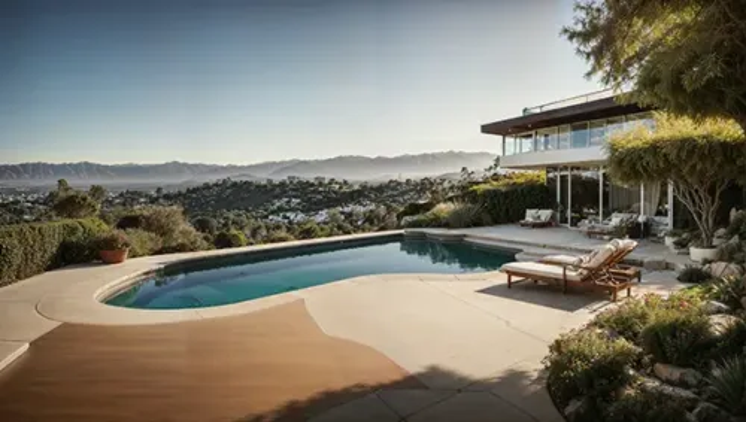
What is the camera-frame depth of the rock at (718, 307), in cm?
494.5
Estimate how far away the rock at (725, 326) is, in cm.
419.9
